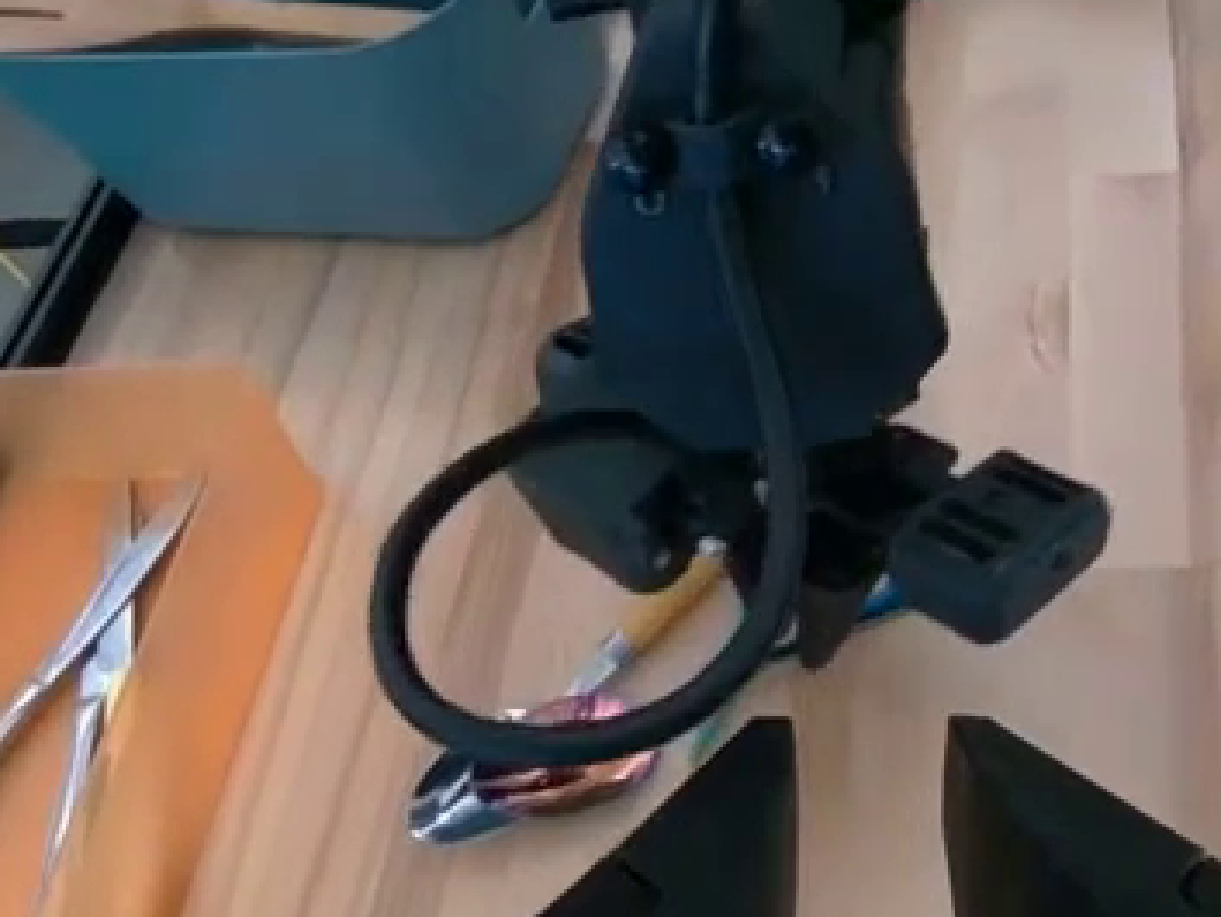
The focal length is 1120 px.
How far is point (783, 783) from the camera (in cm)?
9.1
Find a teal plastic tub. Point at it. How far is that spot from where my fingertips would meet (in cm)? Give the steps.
Where the fingertips would meet: pixel (874, 779), depth ≈ 11.0 cm
Teal plastic tub: pixel (402, 136), depth ≈ 46.5 cm
Forward = object depth - fingertip depth = 46.5 - 11.0 = 35.5 cm
Right of the fingertips ≈ -16.3 cm
Down from the fingertips ≈ -20.5 cm
Straight-line distance = √(forward² + right² + down²) = √(35.5² + (-16.3)² + (-20.5)²) = 44.1 cm
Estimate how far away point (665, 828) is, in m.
0.079
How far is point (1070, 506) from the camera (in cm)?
27.9
